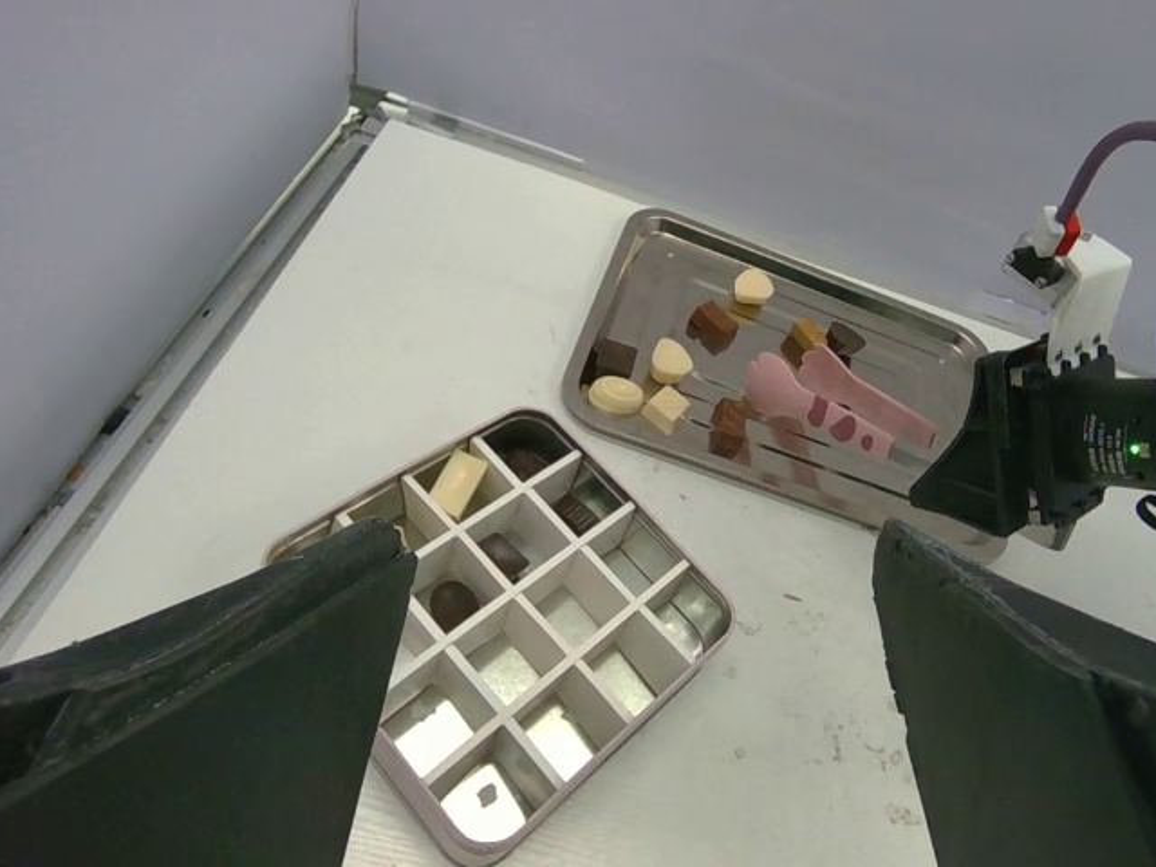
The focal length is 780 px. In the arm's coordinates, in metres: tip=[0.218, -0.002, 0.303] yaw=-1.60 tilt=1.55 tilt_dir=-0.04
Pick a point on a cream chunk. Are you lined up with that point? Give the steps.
Cream chunk: pixel (457, 481)
Where the gripper would land, going straight down: (473, 834)
Error right in the image: about -0.039 m
Error up in the image: about 0.169 m
Image right, in the arm's axes = (cos(yaw), sin(yaw)) = (cos(-1.60), sin(-1.60)) = (-0.029, -1.000)
Image up, in the arm's axes = (-sin(yaw), cos(yaw)) = (1.000, -0.029)
Move = error right * image right + error up * image up = -0.039 * (-0.029, -1.000) + 0.169 * (1.000, -0.029) = (0.170, 0.034) m
Target = tip + move = (0.218, -0.002) + (0.170, 0.034) = (0.388, 0.032) m
Distance to move = sqrt(0.170^2 + 0.034^2) = 0.173 m
Lined up (within 0.02 m)? 0.173 >= 0.02, so no
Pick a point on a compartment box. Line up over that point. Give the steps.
Compartment box: pixel (521, 633)
Where the gripper would land, going straight down: (473, 834)
Error right in the image: about 0.007 m
Error up in the image: about 0.092 m
Image right, in the arm's axes = (cos(yaw), sin(yaw)) = (cos(-1.60), sin(-1.60)) = (-0.029, -1.000)
Image up, in the arm's axes = (-sin(yaw), cos(yaw)) = (1.000, -0.029)
Move = error right * image right + error up * image up = 0.007 * (-0.029, -1.000) + 0.092 * (1.000, -0.029) = (0.092, -0.010) m
Target = tip + move = (0.218, -0.002) + (0.092, -0.010) = (0.310, -0.012) m
Distance to move = sqrt(0.092^2 + (-0.010)^2) = 0.093 m
Already lined up (within 0.02 m)? 0.093 >= 0.02, so no
